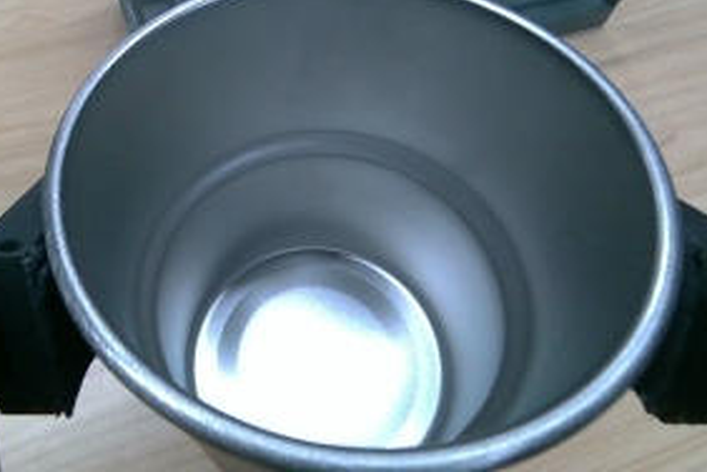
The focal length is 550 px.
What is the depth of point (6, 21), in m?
0.267
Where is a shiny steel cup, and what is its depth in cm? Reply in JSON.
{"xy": [362, 219], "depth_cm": 13.0}
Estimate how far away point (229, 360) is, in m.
0.119
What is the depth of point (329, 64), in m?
0.107
